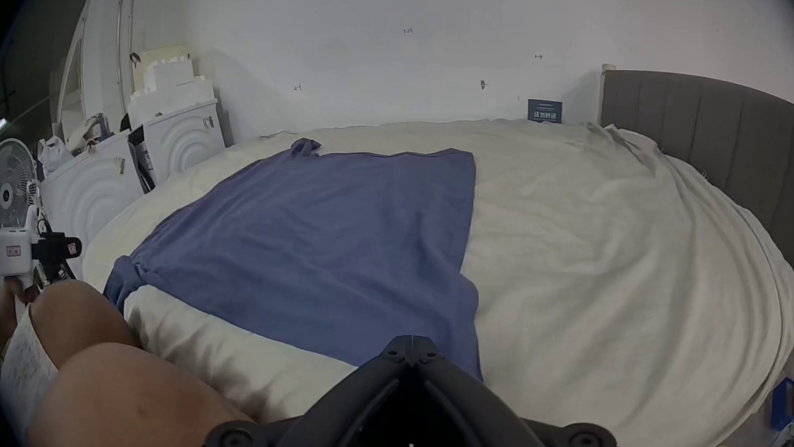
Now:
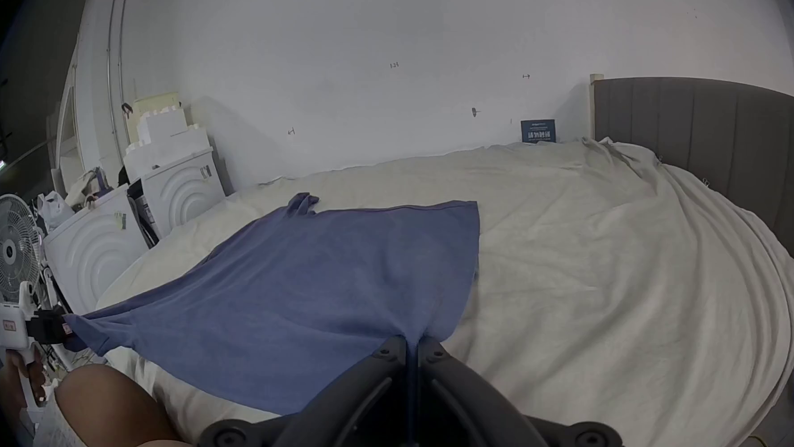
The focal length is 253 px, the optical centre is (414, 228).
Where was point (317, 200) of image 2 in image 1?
[319, 146]
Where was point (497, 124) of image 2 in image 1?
[504, 99]
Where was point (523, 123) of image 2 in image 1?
[531, 102]
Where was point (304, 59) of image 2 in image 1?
[318, 17]
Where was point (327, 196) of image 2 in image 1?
[329, 145]
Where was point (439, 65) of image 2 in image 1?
[453, 35]
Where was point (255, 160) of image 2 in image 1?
[258, 114]
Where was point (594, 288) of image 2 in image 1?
[585, 242]
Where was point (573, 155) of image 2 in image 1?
[576, 134]
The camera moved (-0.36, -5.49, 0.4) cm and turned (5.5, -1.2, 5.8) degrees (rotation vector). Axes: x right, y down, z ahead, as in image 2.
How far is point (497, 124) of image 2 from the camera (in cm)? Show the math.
Same point in image 1: (504, 99)
Lens distortion: too large to triangulate
Depth by eye ≈ 110.2 cm
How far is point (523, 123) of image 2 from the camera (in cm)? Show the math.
Same point in image 1: (531, 102)
Lens distortion: too large to triangulate
Depth by eye ≈ 107.8 cm
